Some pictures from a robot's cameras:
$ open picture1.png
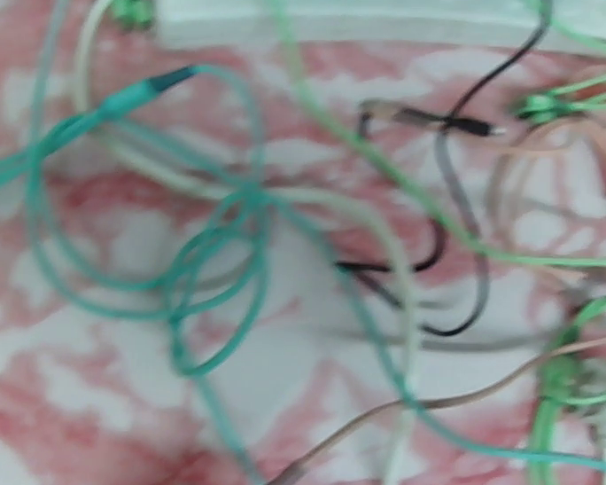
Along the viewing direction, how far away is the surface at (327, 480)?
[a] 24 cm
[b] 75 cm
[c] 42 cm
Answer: [a] 24 cm
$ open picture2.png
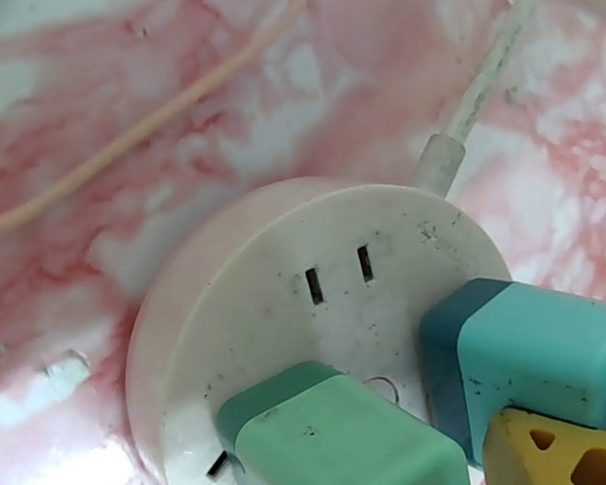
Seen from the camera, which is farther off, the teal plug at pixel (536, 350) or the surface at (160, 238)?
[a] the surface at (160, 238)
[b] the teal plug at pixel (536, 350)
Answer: [a] the surface at (160, 238)
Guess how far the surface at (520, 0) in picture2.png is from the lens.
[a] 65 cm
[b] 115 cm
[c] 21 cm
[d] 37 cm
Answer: [c] 21 cm
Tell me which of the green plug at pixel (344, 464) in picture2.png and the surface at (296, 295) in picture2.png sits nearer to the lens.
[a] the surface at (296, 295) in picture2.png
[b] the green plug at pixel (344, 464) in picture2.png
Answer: [b] the green plug at pixel (344, 464) in picture2.png
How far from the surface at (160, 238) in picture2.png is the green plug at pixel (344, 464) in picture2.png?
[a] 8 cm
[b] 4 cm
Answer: [a] 8 cm
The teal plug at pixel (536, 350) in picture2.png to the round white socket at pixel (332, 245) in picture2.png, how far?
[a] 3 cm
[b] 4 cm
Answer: [b] 4 cm
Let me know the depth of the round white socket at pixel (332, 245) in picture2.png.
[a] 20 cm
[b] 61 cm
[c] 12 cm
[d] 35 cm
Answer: [c] 12 cm
